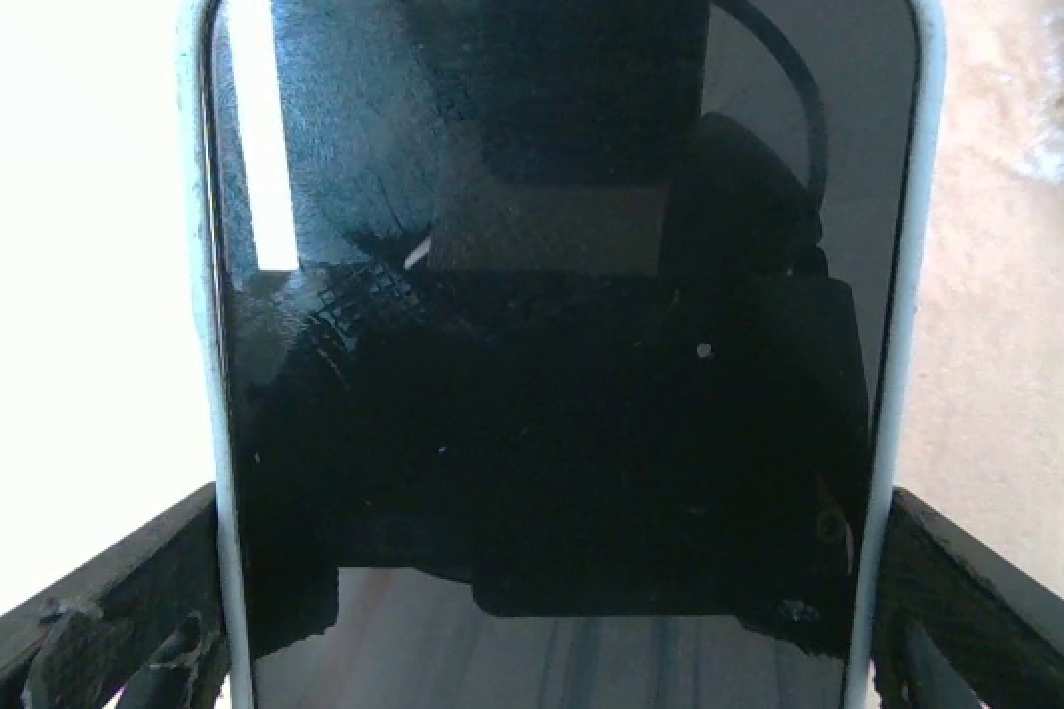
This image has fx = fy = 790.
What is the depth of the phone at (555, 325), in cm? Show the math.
Physical size ~ 7.2 cm
Edges: (201, 325), (908, 325)
Size in the image = 908 - 201 = 707 px
Depth = focal length * physical size / size in the image = 790 * 7.2 / 707 = 8.0 cm
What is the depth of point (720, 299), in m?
0.08
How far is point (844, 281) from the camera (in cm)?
7.8
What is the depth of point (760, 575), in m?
0.09
